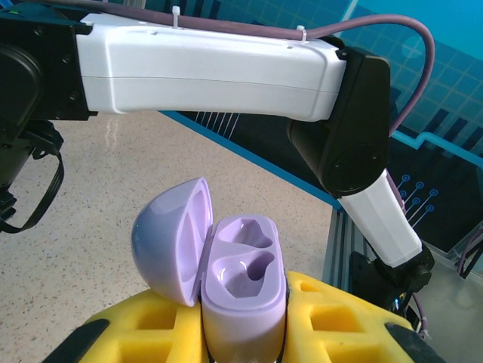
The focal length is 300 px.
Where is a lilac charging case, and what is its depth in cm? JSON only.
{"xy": [185, 257], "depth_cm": 6.7}
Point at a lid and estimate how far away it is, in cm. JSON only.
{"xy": [171, 227], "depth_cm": 6.6}
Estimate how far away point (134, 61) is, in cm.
18.4
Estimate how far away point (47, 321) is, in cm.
29.9
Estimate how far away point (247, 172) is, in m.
0.709
